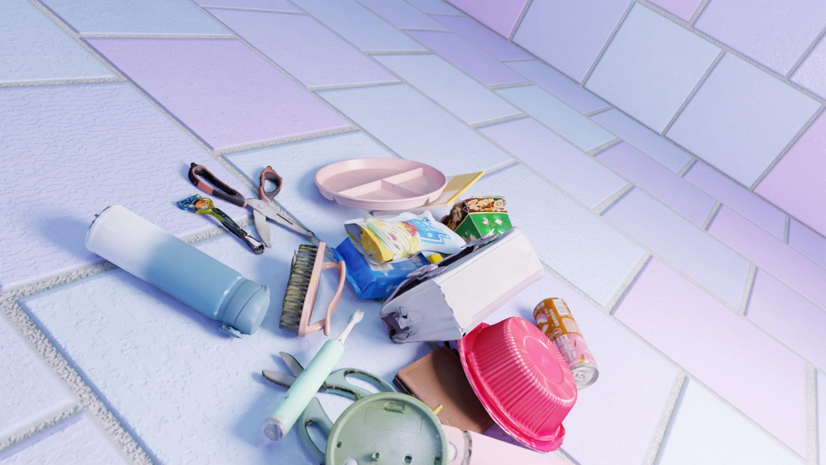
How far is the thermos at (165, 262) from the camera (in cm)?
69.5
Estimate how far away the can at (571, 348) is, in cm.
91.6
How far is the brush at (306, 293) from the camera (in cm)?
76.2
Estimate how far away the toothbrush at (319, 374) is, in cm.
67.4
